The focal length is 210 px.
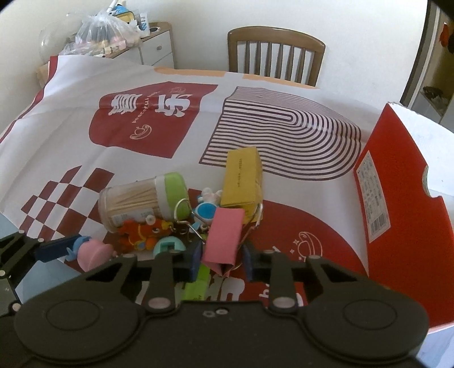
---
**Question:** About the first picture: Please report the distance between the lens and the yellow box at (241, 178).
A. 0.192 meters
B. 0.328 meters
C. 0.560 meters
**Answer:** A. 0.192 meters

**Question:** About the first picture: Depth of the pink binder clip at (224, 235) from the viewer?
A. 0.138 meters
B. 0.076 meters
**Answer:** A. 0.138 meters

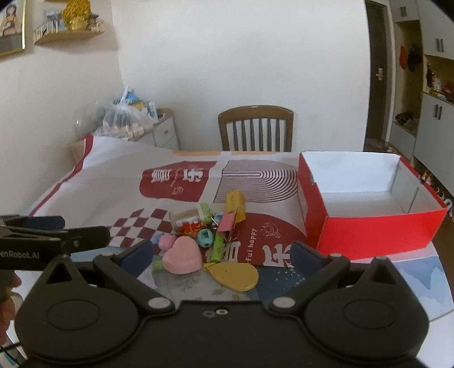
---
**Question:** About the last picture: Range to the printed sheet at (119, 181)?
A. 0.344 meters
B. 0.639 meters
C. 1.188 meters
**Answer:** B. 0.639 meters

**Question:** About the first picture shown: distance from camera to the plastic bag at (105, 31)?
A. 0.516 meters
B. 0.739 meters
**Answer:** A. 0.516 meters

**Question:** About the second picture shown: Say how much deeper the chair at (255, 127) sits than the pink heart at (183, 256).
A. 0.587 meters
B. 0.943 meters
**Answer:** B. 0.943 meters

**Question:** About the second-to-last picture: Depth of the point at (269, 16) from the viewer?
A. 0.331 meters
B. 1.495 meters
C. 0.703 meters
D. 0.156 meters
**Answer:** C. 0.703 meters

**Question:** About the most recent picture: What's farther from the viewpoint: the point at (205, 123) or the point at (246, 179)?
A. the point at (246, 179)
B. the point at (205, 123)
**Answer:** B. the point at (205, 123)

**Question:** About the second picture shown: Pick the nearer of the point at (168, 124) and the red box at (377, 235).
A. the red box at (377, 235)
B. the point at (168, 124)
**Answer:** A. the red box at (377, 235)

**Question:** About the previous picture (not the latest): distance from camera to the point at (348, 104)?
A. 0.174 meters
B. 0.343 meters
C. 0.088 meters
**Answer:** B. 0.343 meters

